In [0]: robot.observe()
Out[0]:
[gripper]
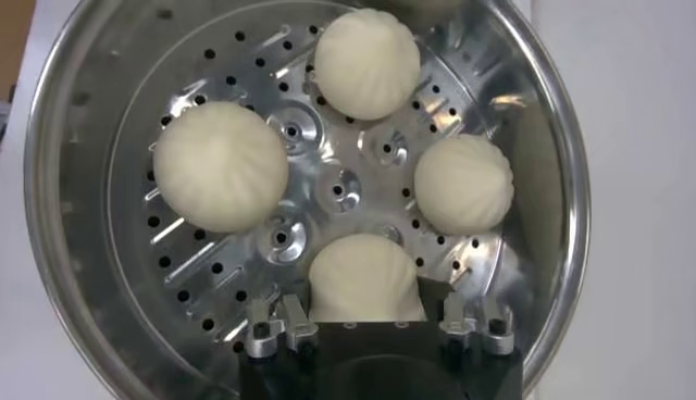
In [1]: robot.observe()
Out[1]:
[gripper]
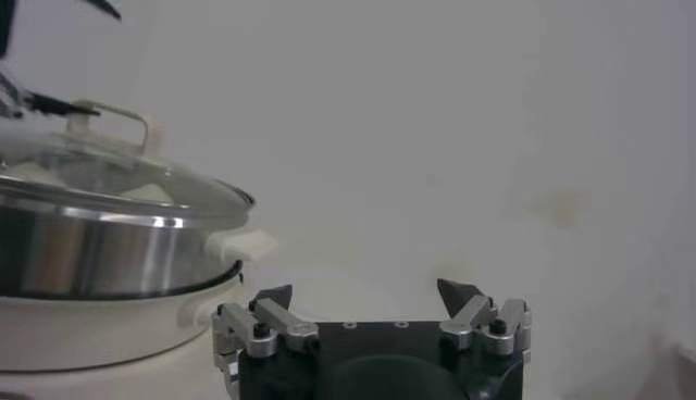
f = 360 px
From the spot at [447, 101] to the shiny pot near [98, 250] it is 537 millimeters.
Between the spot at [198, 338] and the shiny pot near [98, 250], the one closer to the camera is the shiny pot near [98, 250].
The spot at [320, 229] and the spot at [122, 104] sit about 460 millimeters from each other.
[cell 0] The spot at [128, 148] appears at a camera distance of 214 millimeters.
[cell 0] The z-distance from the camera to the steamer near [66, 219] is 153 millimeters.
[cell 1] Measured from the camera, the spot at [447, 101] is 611 millimeters away.
